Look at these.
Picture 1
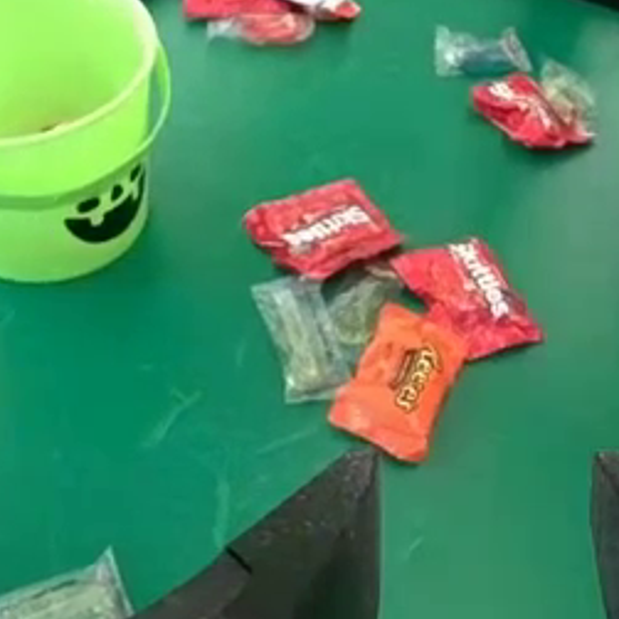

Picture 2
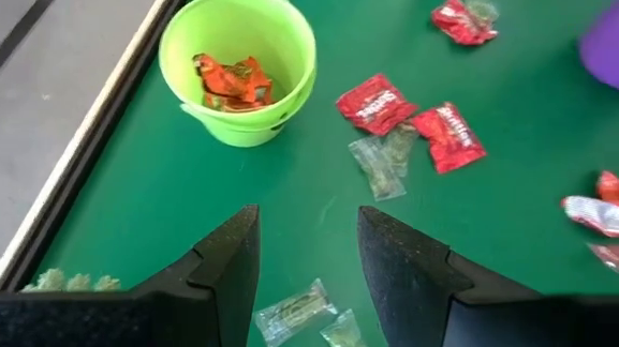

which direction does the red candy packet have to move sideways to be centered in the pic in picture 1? left
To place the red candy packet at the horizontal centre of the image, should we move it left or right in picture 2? left
